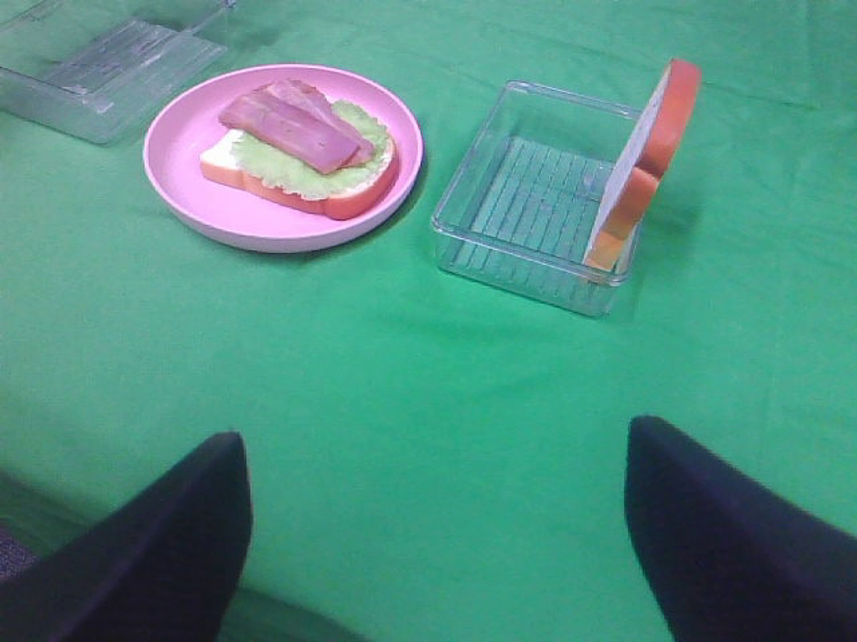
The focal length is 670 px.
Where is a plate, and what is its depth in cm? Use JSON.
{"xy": [233, 217], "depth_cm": 48.8}
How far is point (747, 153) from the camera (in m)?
0.58
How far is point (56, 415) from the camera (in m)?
0.38
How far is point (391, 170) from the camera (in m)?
0.51
